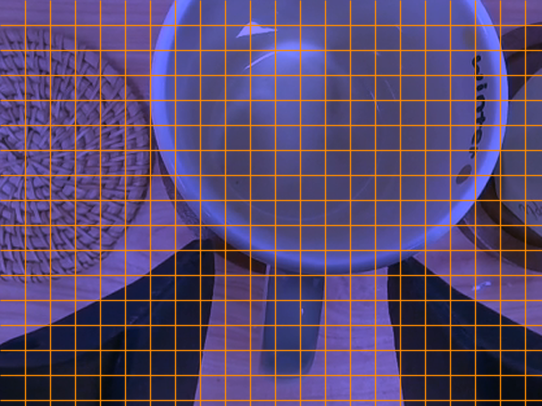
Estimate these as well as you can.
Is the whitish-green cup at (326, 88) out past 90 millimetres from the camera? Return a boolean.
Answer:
True
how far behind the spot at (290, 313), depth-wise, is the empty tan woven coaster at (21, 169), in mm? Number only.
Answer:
82
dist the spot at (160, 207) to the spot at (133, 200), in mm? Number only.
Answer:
12
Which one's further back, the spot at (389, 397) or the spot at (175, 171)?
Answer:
spot at (389, 397)
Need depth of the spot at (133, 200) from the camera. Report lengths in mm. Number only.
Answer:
207
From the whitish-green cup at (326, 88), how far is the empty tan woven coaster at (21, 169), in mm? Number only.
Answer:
124
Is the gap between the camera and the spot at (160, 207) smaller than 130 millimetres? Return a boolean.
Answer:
False
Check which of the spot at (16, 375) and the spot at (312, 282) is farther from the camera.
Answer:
spot at (312, 282)
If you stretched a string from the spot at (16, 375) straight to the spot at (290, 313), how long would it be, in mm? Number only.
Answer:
79
